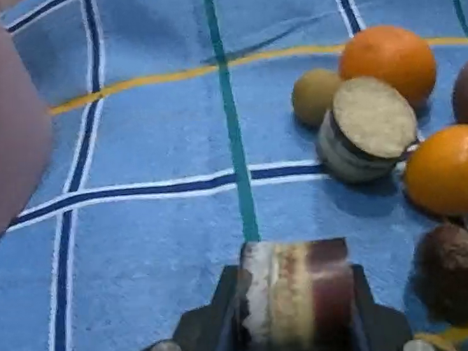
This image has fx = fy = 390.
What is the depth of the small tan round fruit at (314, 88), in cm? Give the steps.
Actual size ≈ 2.6 cm
Edges: (300, 121), (324, 68)
Size in the image = √((324 - 300)² + (121 - 68)²) = 58 px
Depth = focal length · actual size / size in the image = 390 · 2.6 / 58 = 17.5 cm
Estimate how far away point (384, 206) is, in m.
0.149
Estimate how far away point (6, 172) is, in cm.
14.4
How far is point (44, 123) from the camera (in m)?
0.180
